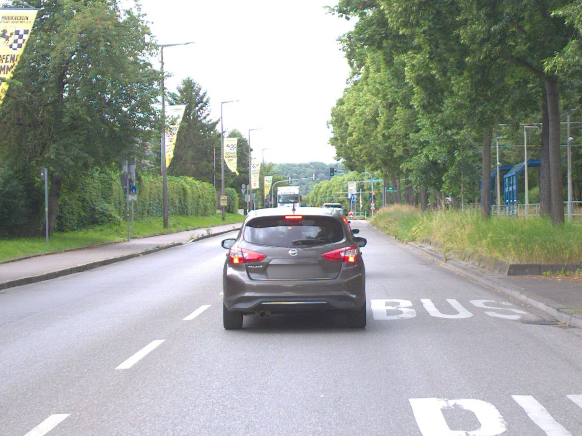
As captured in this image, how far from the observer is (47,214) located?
202 ft

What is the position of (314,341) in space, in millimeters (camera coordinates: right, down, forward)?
(265, 1385, 16150)

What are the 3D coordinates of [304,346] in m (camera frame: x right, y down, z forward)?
(0.14, 1.39, 15.66)

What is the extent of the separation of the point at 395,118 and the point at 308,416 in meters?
65.0

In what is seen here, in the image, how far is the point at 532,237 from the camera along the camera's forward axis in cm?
2933

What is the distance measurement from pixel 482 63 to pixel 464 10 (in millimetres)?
3877

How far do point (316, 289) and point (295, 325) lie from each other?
175 cm

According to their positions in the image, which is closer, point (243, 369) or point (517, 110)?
point (243, 369)

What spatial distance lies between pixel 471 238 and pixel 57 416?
95.2ft

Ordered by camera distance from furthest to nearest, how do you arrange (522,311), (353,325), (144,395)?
(522,311) → (353,325) → (144,395)

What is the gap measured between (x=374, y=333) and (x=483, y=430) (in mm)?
7532

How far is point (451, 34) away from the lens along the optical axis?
32223 millimetres

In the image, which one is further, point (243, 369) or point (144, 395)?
point (243, 369)

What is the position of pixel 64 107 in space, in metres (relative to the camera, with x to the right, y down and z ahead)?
(-8.93, -4.32, 56.86)

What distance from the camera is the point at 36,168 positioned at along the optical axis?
191 feet

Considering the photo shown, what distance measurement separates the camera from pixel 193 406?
436 inches

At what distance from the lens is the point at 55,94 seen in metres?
59.8

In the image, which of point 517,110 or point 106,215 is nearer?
point 517,110

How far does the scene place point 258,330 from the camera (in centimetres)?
1770

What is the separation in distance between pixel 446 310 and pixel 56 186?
141 feet

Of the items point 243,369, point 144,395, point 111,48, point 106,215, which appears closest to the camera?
point 144,395

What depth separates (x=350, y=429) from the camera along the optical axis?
9.92 m

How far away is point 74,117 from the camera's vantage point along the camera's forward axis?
56679 millimetres
